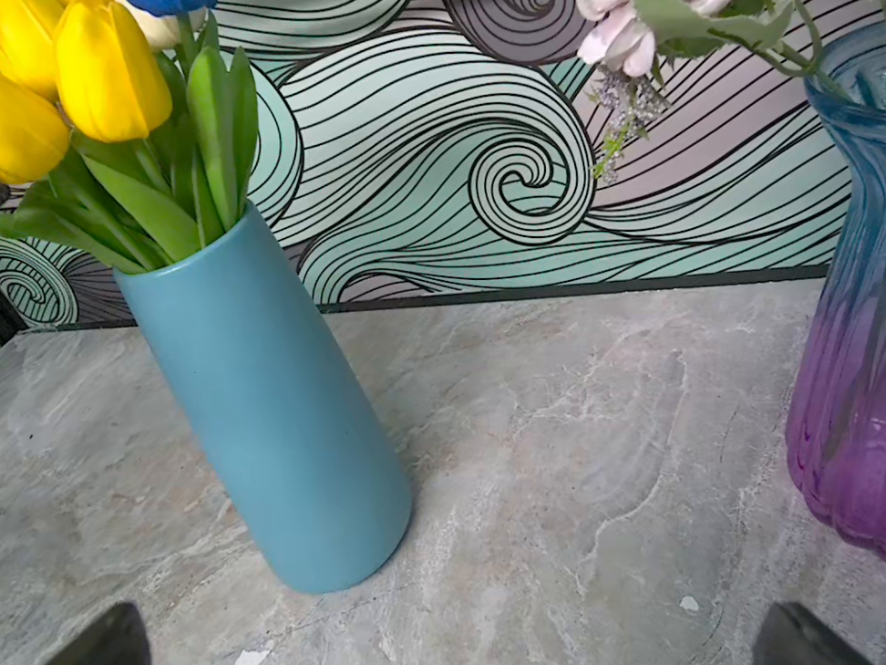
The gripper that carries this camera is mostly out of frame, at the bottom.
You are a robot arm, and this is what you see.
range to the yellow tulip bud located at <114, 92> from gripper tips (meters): 0.20
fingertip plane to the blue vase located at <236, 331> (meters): 0.17
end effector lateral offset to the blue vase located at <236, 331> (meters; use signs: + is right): -0.09
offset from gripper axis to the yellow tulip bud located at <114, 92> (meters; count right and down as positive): -0.11, -0.05
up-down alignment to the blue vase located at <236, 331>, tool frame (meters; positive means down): 0.05
